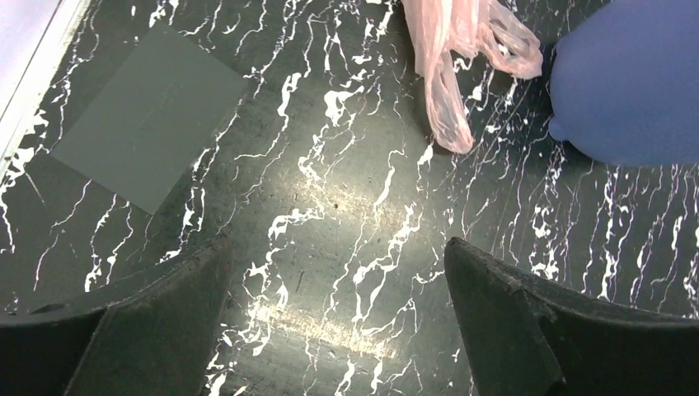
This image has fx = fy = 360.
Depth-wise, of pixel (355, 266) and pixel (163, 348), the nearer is pixel (163, 348).
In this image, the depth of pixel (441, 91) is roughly 0.411 metres.
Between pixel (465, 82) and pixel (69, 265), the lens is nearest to pixel (69, 265).
